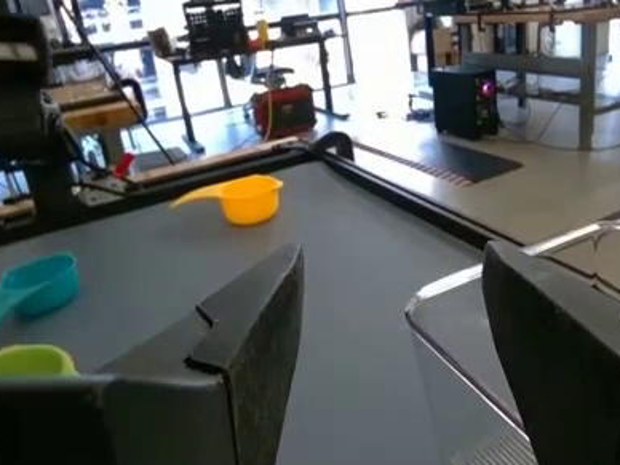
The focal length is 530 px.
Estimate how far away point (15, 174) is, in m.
0.692
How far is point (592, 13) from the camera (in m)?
3.098
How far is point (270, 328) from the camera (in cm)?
7.9
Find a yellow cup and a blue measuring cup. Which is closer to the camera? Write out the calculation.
Yellow cup: pixel (248, 194), depth ≈ 60.8 cm
Blue measuring cup: pixel (37, 288), depth ≈ 46.0 cm
Depths: 46.0 < 60.8
Answer: blue measuring cup
